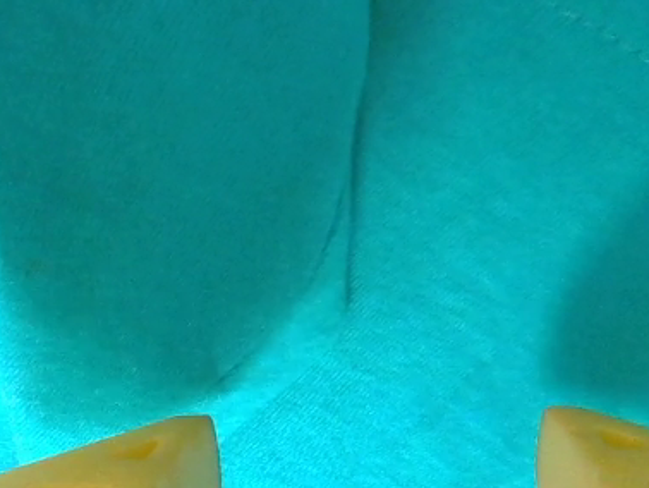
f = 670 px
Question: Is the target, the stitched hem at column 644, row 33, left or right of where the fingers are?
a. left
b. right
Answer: b.

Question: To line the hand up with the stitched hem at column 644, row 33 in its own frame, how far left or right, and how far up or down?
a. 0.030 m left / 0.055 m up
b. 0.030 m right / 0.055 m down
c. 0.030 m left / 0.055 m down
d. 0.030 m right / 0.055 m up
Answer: d.

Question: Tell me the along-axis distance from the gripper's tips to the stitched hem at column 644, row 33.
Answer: 0.008 m

